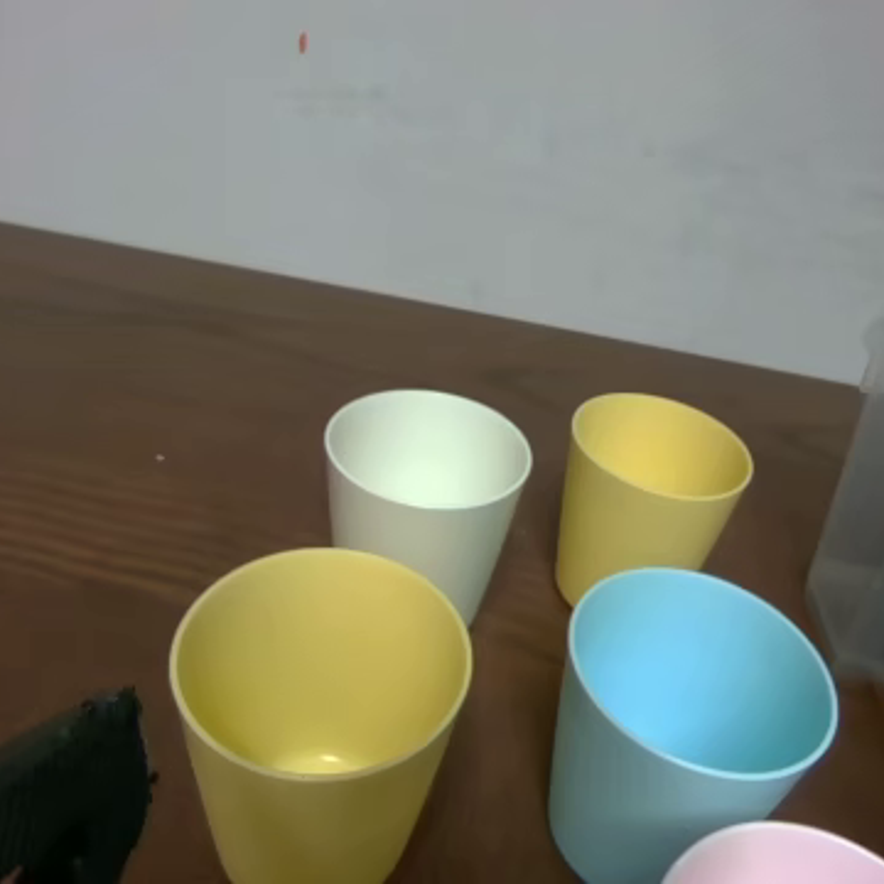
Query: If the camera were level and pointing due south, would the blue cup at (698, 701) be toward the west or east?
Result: west
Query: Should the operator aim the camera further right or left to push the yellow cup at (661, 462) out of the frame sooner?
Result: left
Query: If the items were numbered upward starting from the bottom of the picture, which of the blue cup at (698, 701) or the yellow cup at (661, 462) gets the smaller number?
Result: the blue cup
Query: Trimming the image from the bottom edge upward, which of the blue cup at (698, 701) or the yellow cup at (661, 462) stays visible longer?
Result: the yellow cup
